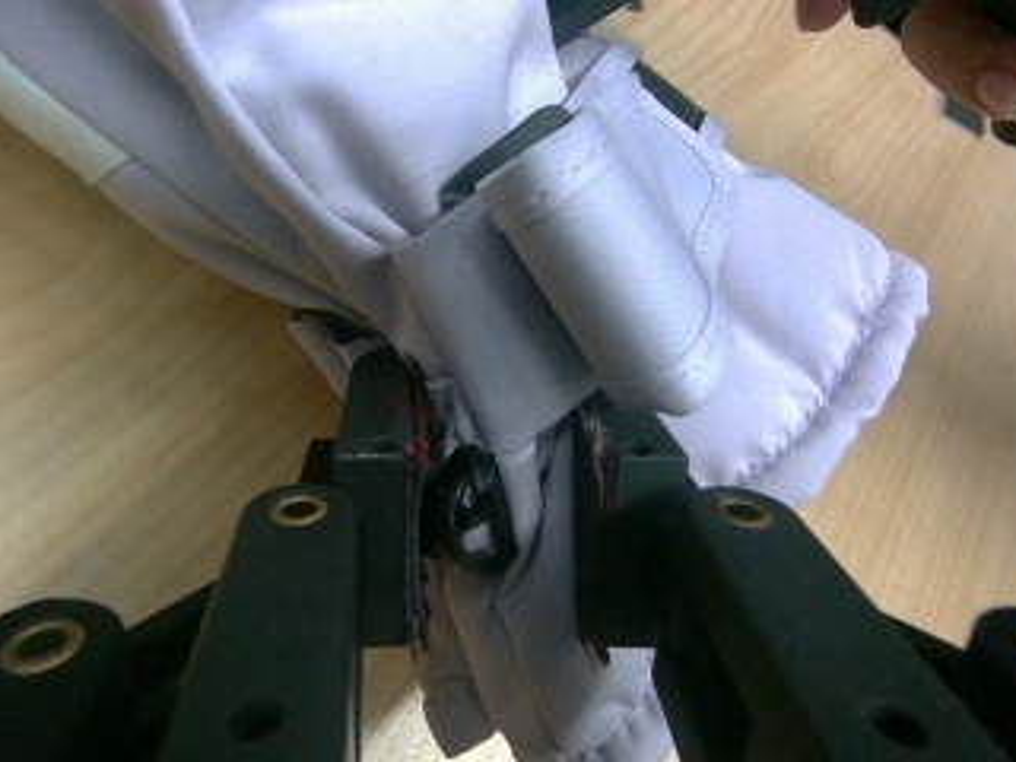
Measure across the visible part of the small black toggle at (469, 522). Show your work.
Physical size ≈ 1.6 cm
Endpoints: (469, 446), (469, 566)
Apparent size = 566 − 446 = 120 px
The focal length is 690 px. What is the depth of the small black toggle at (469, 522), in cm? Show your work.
Distance = focal length × physical size ÷ apparent size = 690 × 1.6 ÷ 120 = 9.2 cm
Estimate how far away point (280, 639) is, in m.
0.055
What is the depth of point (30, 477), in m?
0.136
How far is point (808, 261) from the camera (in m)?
0.112
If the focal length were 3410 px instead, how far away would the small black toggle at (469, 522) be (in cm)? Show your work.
Distance = focal length × physical size ÷ apparent size = 3410 × 1.6 ÷ 120 = 45.5 cm
